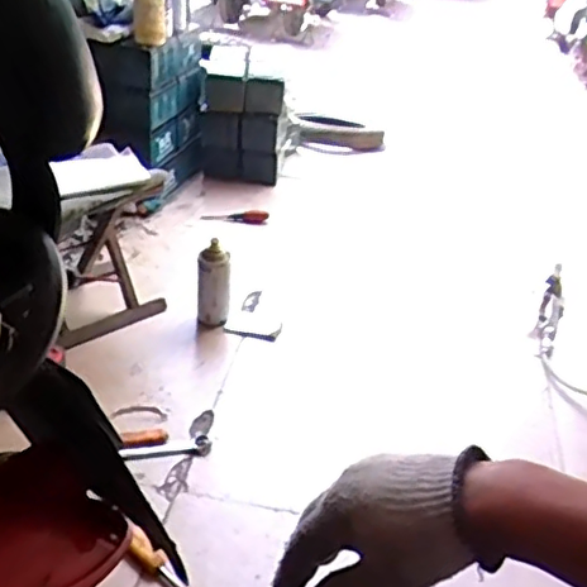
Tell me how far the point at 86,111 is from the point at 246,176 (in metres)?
1.646

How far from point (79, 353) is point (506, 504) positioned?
3.453 ft

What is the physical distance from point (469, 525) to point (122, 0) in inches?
69.00

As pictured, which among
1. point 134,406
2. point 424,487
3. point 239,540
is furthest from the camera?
point 134,406

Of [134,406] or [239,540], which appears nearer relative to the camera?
[239,540]

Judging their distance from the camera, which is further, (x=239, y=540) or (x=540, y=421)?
(x=540, y=421)

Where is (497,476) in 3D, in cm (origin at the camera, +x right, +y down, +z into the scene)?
(12.2, 10.9, 43.5)

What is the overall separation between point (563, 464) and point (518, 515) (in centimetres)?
100.6

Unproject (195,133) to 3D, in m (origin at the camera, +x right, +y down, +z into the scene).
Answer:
(-0.264, -0.433, 1.993)

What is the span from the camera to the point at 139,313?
1.473 m

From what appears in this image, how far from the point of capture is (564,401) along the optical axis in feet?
4.423

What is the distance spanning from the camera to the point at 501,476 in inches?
17.11

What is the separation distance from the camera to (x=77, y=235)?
1.705m

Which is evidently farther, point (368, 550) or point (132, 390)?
point (132, 390)

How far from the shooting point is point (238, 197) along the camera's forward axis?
201.8 centimetres

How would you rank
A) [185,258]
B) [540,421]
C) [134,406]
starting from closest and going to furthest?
1. [134,406]
2. [540,421]
3. [185,258]

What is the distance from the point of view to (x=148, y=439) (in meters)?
1.175

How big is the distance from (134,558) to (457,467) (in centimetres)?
67.4

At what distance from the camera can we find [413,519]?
442 mm

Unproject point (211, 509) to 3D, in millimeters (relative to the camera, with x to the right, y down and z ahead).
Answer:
(-118, 312, 1083)

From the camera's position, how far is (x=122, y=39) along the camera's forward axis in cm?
176.5

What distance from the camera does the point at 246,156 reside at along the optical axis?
202.6cm

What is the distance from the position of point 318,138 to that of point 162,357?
4.015ft
